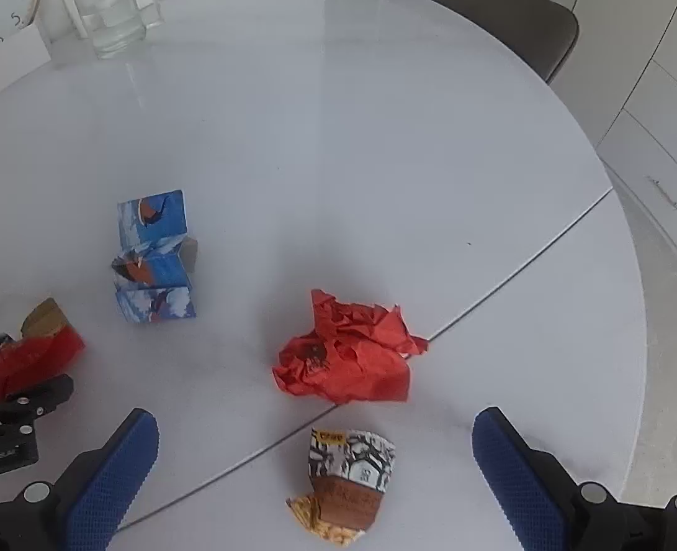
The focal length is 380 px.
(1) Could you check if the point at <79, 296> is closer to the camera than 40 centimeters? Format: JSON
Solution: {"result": true}
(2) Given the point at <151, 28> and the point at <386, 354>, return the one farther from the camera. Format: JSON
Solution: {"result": "point at <151, 28>"}
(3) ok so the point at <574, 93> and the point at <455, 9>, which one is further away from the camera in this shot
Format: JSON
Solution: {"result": "point at <574, 93>"}
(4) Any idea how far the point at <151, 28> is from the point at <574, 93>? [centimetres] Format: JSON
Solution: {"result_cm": 177.6}
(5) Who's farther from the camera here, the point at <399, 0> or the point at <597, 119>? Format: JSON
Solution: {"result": "point at <597, 119>"}
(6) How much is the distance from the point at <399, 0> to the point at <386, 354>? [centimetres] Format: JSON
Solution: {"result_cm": 60.0}
